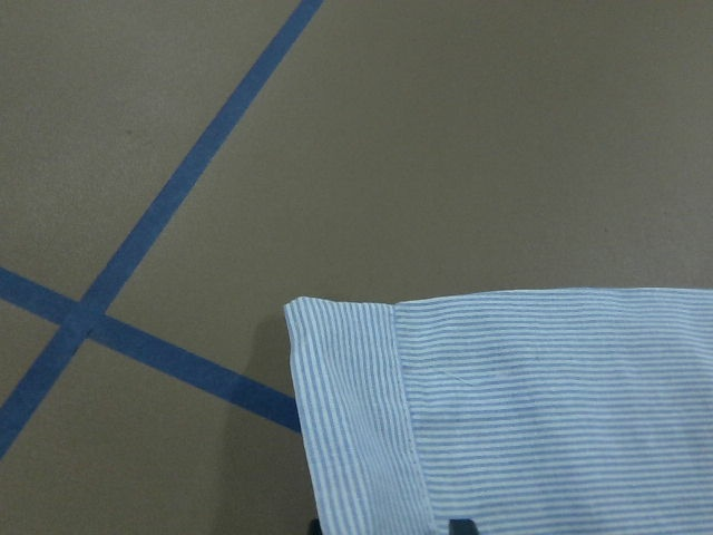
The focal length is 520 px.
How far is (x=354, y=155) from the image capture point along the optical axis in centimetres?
23.2

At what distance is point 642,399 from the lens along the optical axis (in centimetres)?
19.8

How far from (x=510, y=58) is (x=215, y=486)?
0.25 metres

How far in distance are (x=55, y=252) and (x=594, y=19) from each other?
0.31 m

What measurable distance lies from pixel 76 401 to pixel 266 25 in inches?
7.68

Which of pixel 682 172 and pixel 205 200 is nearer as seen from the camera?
pixel 205 200

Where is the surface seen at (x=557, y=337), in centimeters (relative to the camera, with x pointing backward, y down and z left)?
(-20.4, 2.6, -7.9)

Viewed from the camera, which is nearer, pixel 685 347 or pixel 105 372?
pixel 105 372

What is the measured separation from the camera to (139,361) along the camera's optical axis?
177 mm

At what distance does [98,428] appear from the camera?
166 millimetres

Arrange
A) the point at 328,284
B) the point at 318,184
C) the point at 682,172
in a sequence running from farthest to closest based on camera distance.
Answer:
the point at 682,172 > the point at 318,184 > the point at 328,284

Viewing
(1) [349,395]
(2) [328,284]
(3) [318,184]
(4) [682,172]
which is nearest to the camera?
(1) [349,395]

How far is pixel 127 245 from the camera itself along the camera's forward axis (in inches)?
7.69

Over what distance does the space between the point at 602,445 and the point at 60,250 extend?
20.9 cm

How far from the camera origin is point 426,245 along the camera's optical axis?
21.7 cm

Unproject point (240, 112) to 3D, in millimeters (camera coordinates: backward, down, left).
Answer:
(-233, -71, 52)

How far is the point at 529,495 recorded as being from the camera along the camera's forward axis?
173 millimetres

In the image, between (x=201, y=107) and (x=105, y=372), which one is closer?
(x=105, y=372)

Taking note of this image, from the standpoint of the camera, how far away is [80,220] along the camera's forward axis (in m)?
0.20

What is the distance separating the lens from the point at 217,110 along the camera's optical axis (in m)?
0.23

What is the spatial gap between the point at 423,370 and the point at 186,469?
86 millimetres

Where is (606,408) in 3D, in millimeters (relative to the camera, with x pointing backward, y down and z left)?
(-194, 52, -93)
